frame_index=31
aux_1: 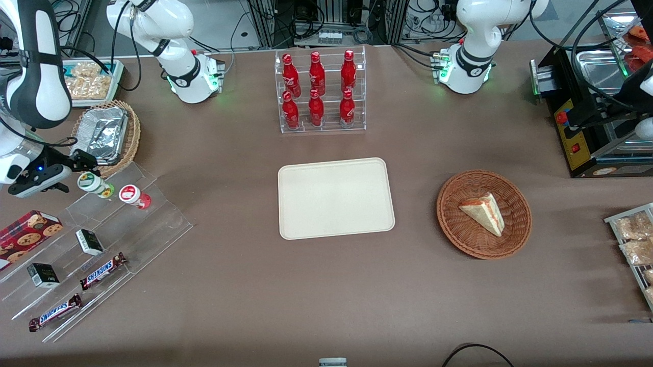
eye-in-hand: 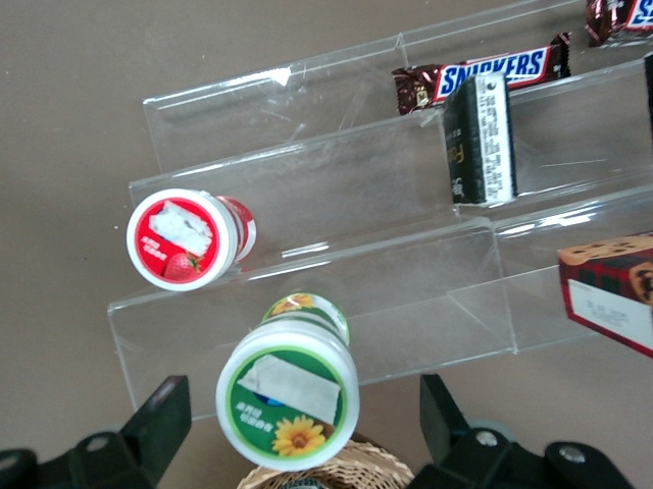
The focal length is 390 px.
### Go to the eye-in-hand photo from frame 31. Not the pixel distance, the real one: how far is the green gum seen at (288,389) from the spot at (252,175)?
roughly 181mm

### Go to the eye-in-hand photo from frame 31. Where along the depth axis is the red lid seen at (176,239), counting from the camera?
roughly 203mm

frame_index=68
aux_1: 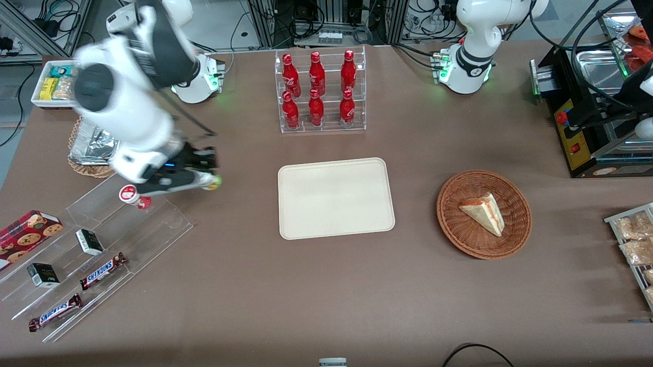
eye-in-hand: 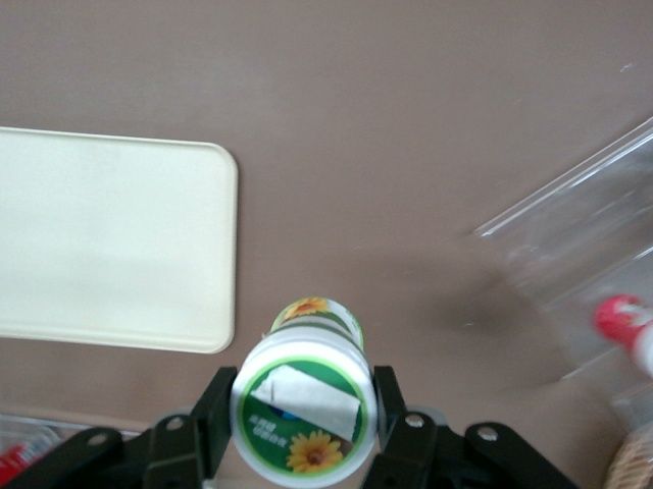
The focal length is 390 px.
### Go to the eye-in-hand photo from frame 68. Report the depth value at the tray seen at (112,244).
roughly 495mm

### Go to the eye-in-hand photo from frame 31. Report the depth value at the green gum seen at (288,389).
roughly 143mm

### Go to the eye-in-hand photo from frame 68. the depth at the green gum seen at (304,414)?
roughly 134mm

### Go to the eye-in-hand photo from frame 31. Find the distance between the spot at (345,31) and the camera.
roughly 360mm

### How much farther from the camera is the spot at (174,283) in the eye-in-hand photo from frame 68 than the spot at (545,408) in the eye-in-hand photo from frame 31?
119mm

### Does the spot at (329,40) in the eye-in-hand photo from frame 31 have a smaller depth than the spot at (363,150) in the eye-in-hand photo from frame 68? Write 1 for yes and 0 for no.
1

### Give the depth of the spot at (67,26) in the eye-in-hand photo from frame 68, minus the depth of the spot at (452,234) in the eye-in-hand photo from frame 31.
224mm

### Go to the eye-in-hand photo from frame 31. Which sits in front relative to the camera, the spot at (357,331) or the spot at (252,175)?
the spot at (357,331)

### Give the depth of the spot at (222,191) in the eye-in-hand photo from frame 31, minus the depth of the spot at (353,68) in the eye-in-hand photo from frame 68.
-163mm

